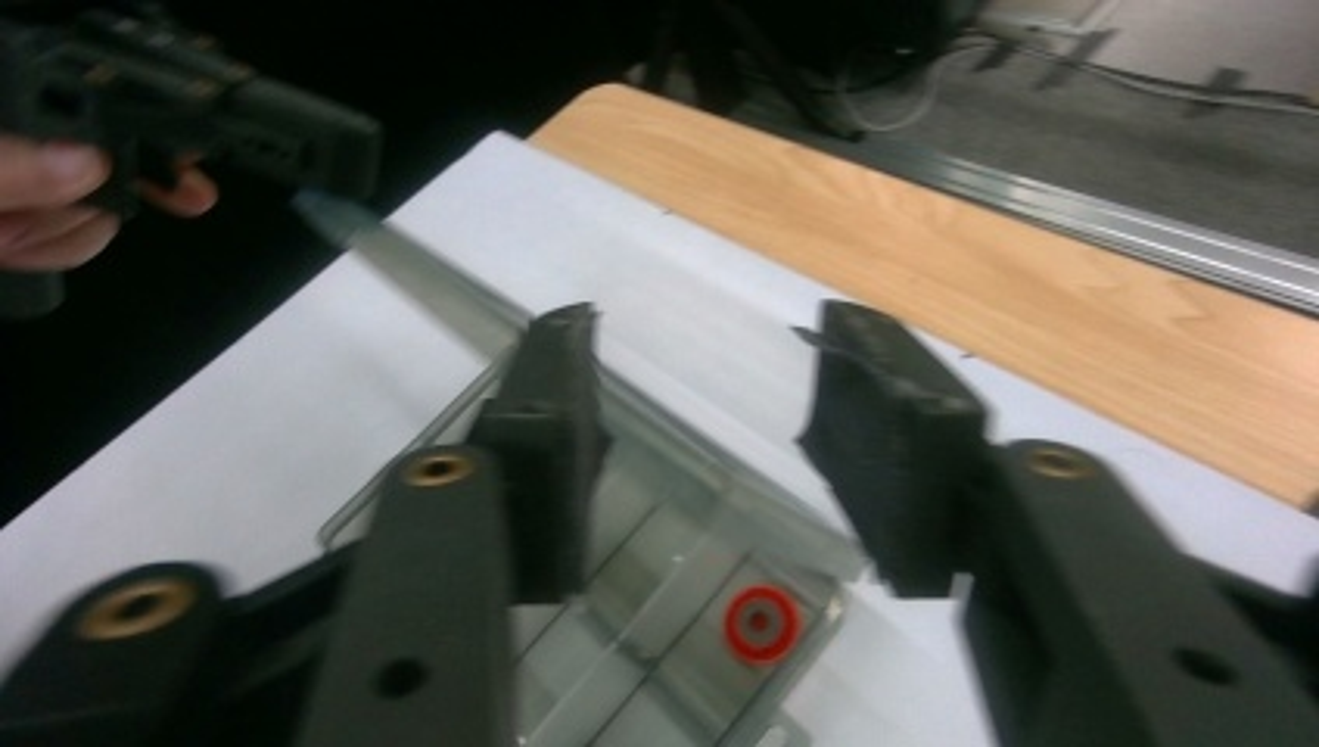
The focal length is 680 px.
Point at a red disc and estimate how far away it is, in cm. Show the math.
Position in the image: (763, 617)
Endpoints: (762, 586), (762, 664)
Apparent size = 664 - 586 = 78 px
Actual size ≈ 2.9 cm
Distance from the camera = focal length * actual size / apparent size = 680 * 2.9 / 78 = 25.3 cm
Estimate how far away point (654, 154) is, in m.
0.494
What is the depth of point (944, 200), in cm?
38.8
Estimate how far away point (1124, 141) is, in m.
1.204
